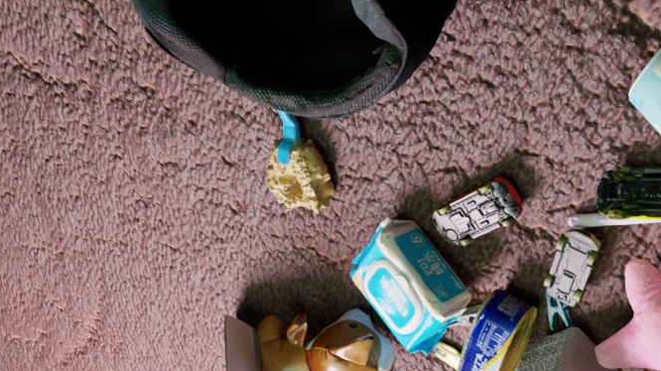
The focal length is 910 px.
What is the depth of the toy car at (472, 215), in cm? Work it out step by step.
Edge pixels: (439, 233), (517, 191)
Physical span ~ 9.2 cm
Span in the image = sqrt((517 - 439)**2 + (233 - 191)**2) = 89 px
Depth = focal length * physical span / span in the image = 910 * 9.2 / 89 = 94.1 cm
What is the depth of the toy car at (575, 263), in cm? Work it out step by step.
Edge pixels: (584, 231), (559, 301)
Physical span ~ 7.5 cm
Span in the image = sqrt((584 - 559)**2 + (301 - 231)**2) = 74 px
Depth = focal length * physical span / span in the image = 910 * 7.5 / 74 = 92.2 cm
